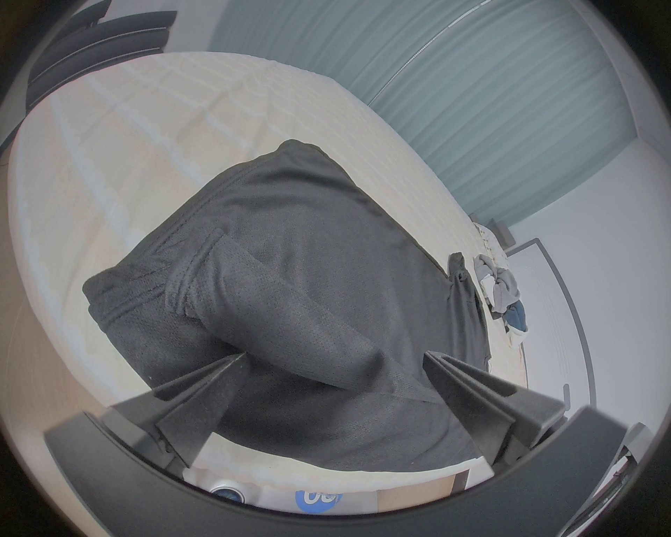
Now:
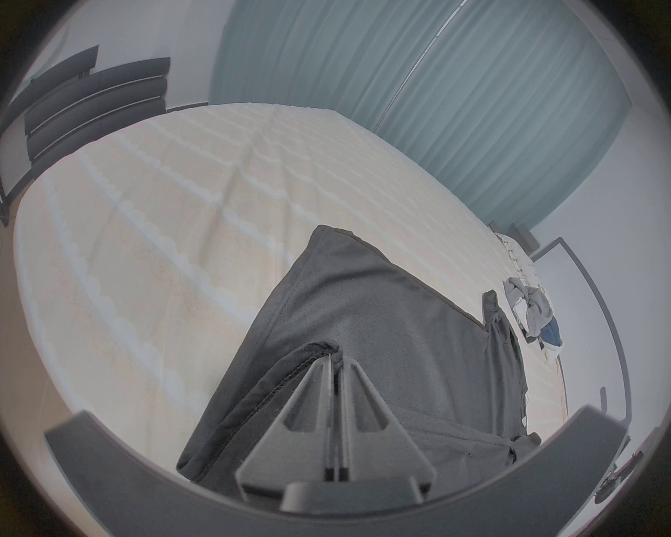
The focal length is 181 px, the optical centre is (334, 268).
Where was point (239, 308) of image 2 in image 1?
[200, 174]
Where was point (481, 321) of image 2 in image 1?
[446, 272]
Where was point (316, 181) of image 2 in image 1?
[296, 116]
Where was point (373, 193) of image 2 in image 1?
[351, 140]
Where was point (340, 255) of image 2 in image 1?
[305, 161]
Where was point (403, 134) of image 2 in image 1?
[397, 113]
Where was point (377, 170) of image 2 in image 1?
[361, 129]
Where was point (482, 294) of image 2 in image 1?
[449, 255]
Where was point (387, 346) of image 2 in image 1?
[338, 242]
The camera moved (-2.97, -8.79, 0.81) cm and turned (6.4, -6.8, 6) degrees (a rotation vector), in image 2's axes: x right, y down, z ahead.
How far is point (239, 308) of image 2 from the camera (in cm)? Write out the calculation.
Match in image 1: (200, 174)
Lens distortion: too large to triangulate
Estimated depth ≈ 13.7 cm
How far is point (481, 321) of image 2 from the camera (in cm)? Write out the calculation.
Match in image 1: (446, 272)
Lens distortion: too large to triangulate
Estimated depth ≈ 29.8 cm
